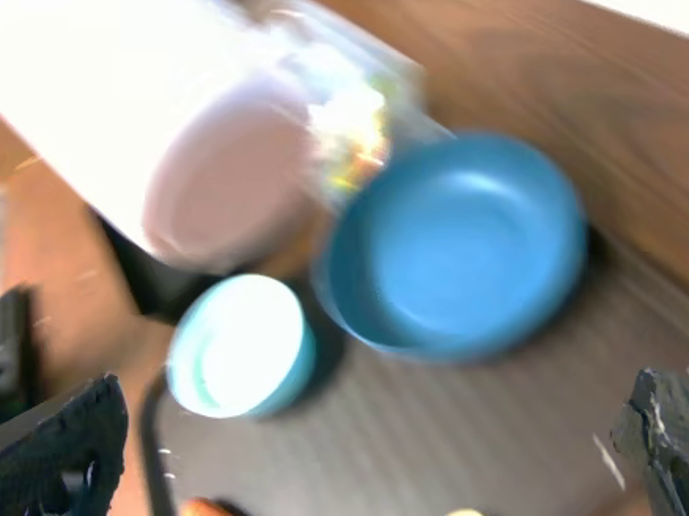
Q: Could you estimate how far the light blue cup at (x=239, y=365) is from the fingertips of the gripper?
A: 14.9 in
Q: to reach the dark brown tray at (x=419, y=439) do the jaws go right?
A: yep
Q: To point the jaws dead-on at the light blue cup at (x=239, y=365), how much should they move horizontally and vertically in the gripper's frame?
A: 4.4 in to the left, 8.7 in down
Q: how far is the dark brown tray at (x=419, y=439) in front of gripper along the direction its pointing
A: 7.7 in
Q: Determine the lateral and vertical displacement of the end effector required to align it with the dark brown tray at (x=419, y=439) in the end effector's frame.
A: 1.4 in to the right, 8.4 in down
